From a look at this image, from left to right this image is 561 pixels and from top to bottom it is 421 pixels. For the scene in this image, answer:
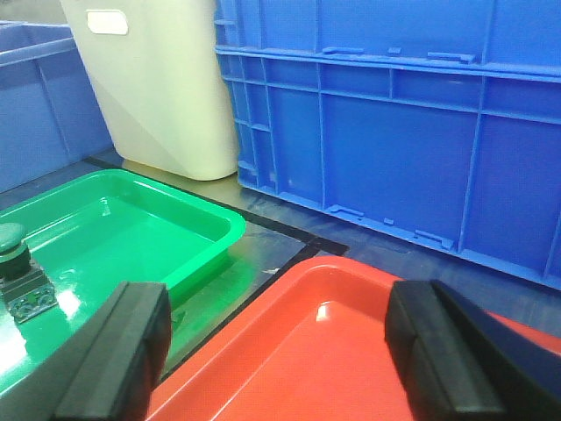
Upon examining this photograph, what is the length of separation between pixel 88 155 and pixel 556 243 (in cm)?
61.0

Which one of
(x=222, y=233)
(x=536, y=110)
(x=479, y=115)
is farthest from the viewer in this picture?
(x=222, y=233)

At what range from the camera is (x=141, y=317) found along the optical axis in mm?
100

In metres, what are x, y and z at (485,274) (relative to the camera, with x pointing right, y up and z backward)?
(0.171, -0.063, -0.363)

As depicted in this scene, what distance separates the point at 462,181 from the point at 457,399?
302mm

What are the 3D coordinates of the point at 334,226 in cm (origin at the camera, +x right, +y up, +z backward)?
(5.6, -3.0, -44.4)

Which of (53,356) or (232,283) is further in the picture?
(232,283)

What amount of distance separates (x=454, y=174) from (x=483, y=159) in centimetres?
2.6

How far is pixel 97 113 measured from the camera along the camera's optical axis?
656 millimetres

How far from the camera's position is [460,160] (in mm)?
343

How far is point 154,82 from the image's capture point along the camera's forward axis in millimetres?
500

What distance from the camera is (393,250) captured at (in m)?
0.402

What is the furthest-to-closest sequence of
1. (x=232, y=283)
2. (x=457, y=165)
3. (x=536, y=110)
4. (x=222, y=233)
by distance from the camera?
(x=222, y=233)
(x=232, y=283)
(x=457, y=165)
(x=536, y=110)

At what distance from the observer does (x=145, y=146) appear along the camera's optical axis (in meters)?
0.580

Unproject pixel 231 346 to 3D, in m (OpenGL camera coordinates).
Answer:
(-0.032, -0.098, -0.288)

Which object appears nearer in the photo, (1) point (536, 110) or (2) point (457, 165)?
(1) point (536, 110)

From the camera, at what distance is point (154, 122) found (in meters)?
0.538

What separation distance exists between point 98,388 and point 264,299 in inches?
9.58

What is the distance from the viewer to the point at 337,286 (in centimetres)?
34.1

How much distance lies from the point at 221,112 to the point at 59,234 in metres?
0.225

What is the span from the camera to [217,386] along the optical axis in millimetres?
281

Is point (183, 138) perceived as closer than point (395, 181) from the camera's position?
No

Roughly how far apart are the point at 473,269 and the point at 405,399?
14.5 cm
